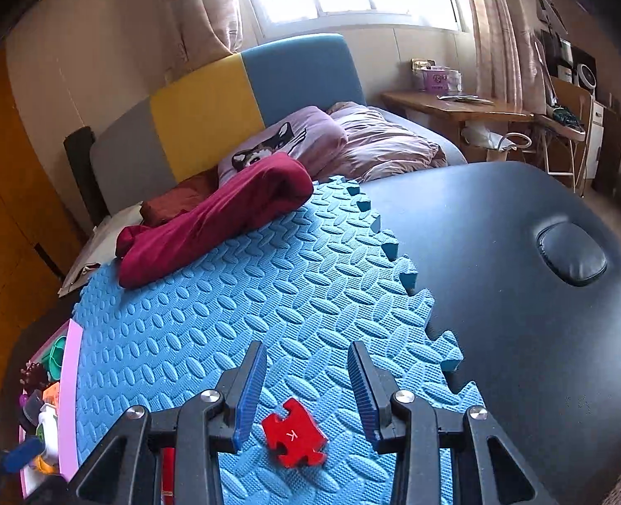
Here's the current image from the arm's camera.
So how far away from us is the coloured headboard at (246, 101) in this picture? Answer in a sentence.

From where the picture was taken, the coloured headboard at (246, 101) is about 74.8 cm away.

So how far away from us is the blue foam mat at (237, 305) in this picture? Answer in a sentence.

From where the picture was taken, the blue foam mat at (237, 305) is about 24.1 cm away.

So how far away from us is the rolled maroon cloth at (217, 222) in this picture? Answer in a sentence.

From where the picture was taken, the rolled maroon cloth at (217, 222) is about 30.3 cm away.

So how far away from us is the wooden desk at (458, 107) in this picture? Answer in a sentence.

From where the picture was taken, the wooden desk at (458, 107) is about 66.7 cm away.

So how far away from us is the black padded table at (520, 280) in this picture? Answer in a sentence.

From where the picture was taken, the black padded table at (520, 280) is about 18.9 cm away.

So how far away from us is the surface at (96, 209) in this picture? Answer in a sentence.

From where the picture was taken, the surface at (96, 209) is about 87.1 cm away.

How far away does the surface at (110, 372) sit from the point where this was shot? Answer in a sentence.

In this image, the depth of the surface at (110, 372) is roughly 20.6 cm.

